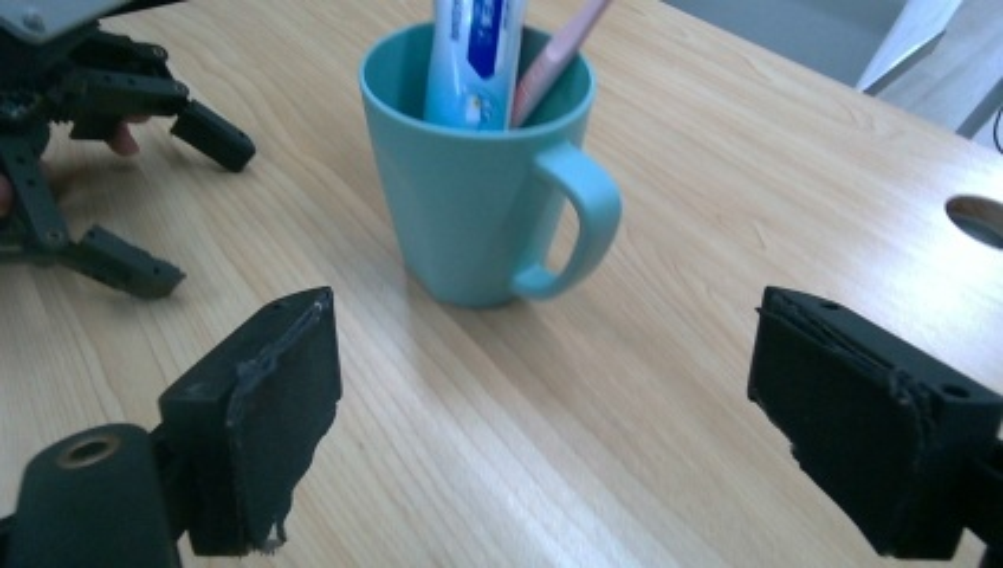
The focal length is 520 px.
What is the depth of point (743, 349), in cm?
23.6
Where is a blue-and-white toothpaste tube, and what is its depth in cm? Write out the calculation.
Pixel: (479, 24)
Edges: (432, 58), (517, 67)
Apparent size = sqrt((517 - 432)^2 + (67 - 58)^2) = 85 px
Actual size: about 3.2 cm
Depth = focal length * actual size / apparent size = 520 * 3.2 / 85 = 19.6 cm
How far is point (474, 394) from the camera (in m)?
0.216
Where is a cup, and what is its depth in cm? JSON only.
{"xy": [479, 185], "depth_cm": 17.7}
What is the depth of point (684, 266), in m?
0.268
